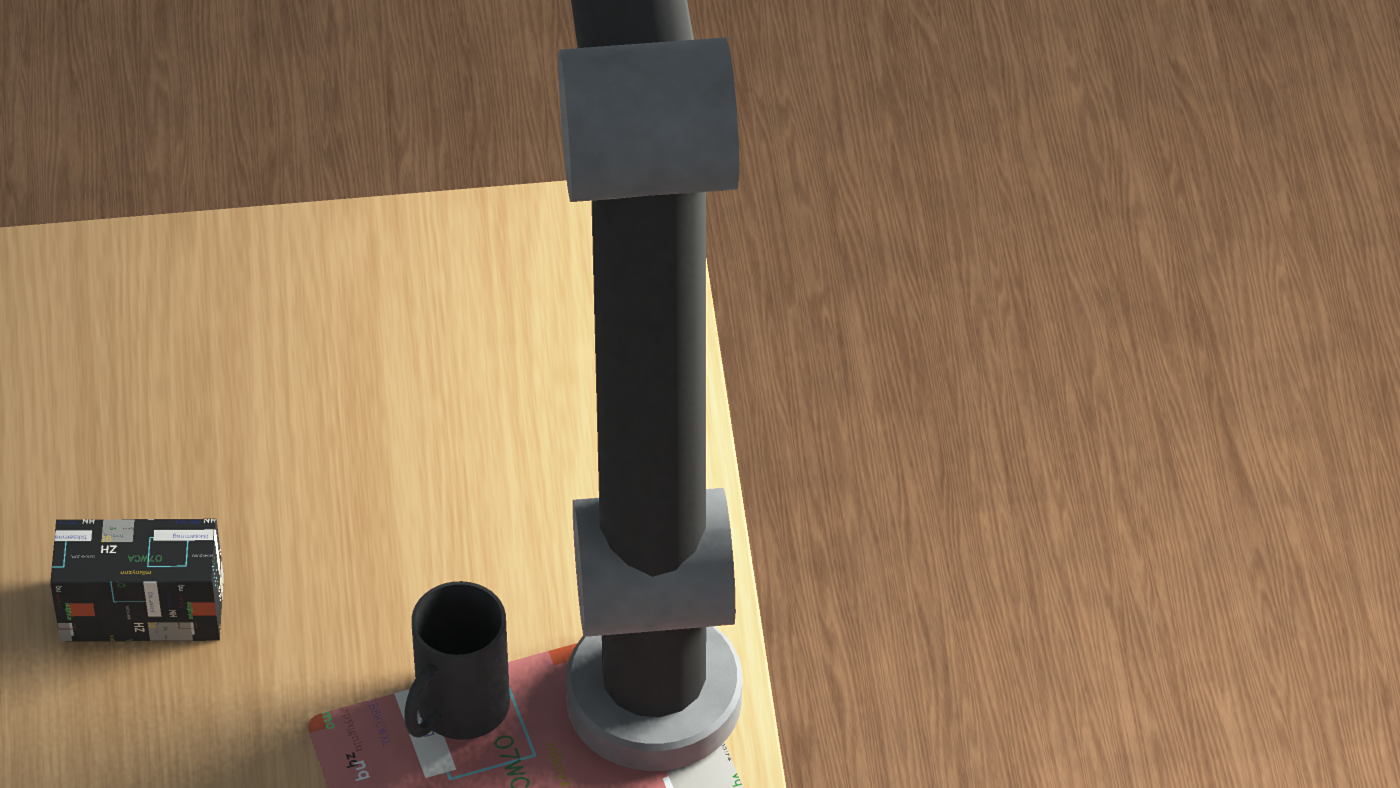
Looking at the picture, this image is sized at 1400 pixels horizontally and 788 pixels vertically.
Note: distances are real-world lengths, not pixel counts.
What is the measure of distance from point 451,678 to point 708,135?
62.5 cm

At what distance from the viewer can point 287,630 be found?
147.47 inches

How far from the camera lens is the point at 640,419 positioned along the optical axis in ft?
11.095

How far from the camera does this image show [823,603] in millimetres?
4743

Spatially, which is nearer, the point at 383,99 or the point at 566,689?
the point at 566,689

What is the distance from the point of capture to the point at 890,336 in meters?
4.957

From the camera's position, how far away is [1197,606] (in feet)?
15.559

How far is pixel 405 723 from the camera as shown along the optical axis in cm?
362.0

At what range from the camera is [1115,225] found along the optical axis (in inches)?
198.93

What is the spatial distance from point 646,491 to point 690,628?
7.05 inches

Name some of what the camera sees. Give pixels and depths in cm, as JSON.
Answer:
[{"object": "box", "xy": [137, 580], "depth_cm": 367.8}]

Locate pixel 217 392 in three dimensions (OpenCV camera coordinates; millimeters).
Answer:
(-393, -1, 3894)

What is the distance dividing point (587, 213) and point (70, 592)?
59.5 cm

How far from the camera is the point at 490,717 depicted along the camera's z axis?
3669mm

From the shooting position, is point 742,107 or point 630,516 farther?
point 742,107

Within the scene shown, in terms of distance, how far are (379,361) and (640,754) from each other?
0.462m

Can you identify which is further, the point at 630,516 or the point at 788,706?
the point at 788,706

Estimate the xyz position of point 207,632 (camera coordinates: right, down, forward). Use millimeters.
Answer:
(-384, 186, 3730)
